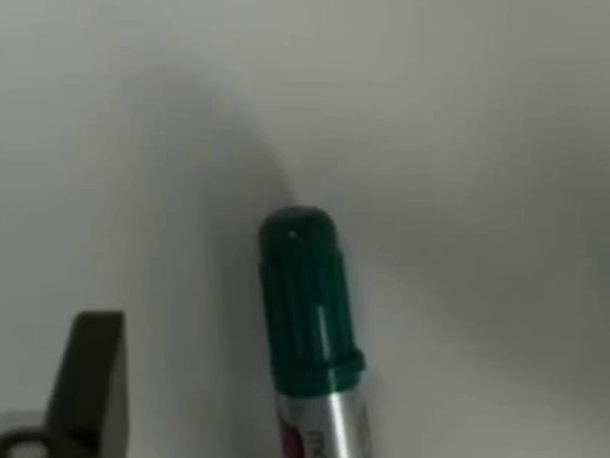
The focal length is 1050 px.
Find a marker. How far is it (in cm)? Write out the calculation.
Location: (317, 361)
Endpoints: (276, 404), (359, 394)
Size in pixels = √((359 − 276)² + (404 − 394)²) = 84 px
Actual size ≈ 1.6 cm
Distance = focal length × actual size ÷ size in pixels = 1050 × 1.6 ÷ 84 = 20.0 cm
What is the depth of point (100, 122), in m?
0.200
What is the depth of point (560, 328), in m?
0.206
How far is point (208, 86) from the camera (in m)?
0.198
